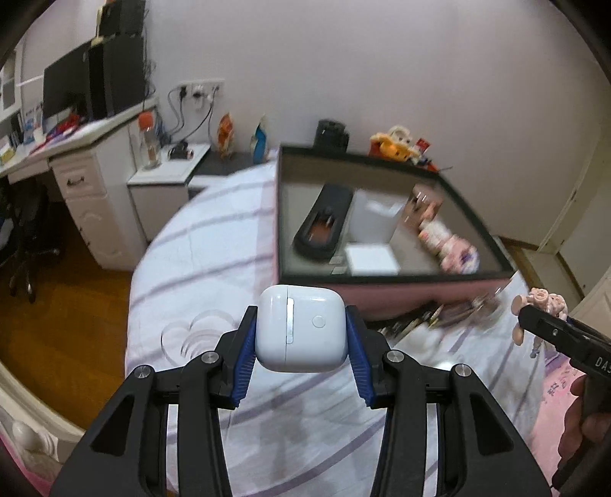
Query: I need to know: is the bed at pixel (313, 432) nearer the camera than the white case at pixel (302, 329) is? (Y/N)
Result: N.
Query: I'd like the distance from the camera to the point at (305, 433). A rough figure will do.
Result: 12 cm.
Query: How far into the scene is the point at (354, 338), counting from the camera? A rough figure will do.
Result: 9 cm.
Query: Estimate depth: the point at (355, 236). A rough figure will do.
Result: 24 cm.
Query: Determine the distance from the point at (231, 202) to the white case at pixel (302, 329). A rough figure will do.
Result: 23 cm.
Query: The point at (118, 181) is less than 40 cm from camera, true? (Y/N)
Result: N.
